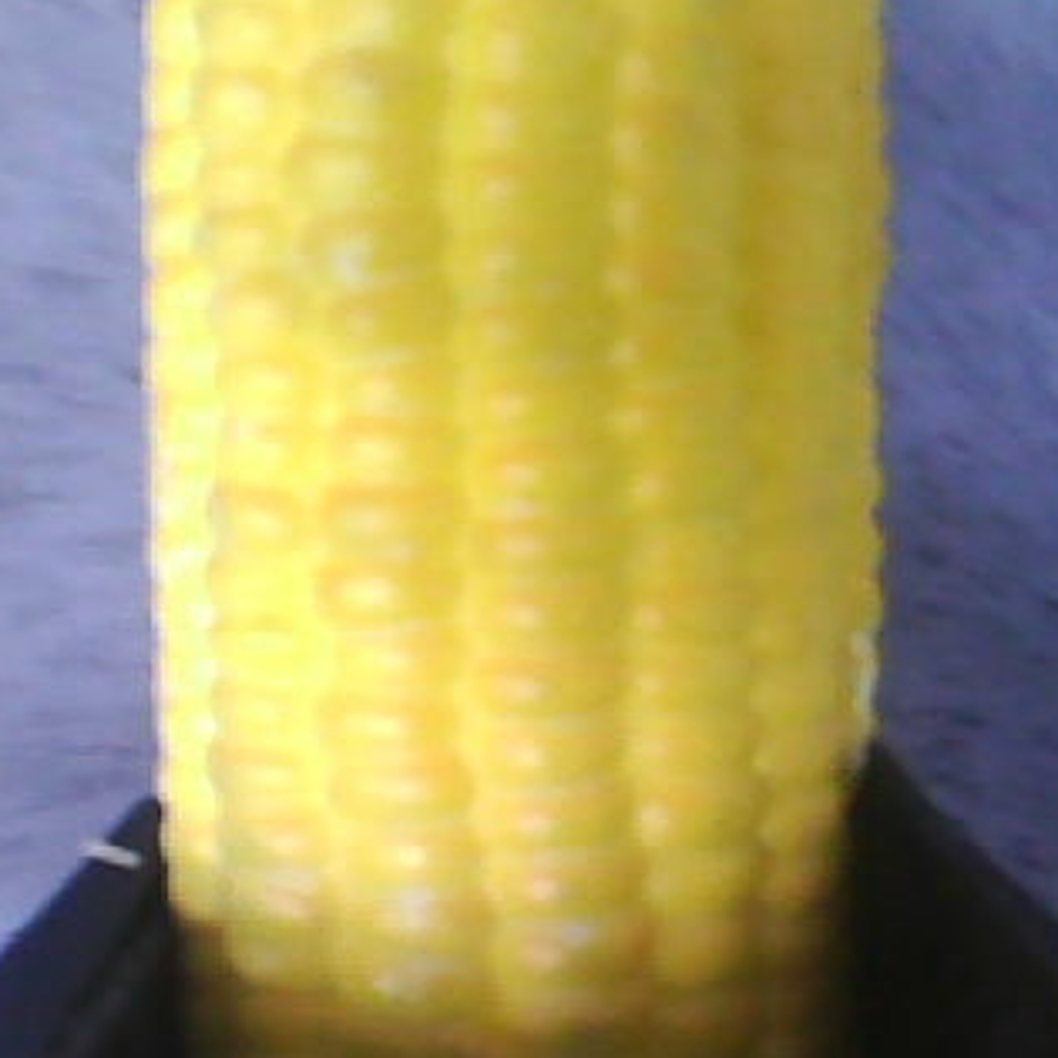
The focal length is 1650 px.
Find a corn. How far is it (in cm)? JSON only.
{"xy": [518, 186], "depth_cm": 8.8}
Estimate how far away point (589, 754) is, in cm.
8.9
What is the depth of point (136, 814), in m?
0.104
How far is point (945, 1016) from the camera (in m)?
0.083
